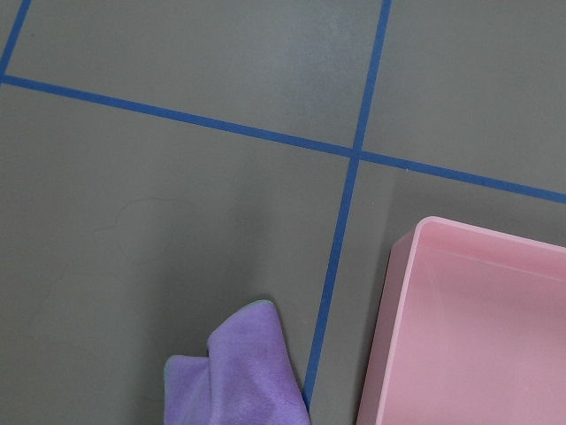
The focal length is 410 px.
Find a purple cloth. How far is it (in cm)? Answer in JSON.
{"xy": [240, 385], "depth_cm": 33.5}
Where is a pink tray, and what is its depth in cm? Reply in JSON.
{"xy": [469, 350], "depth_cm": 40.1}
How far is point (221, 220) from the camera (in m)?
0.424
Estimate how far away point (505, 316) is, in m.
0.407
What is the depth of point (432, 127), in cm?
44.0
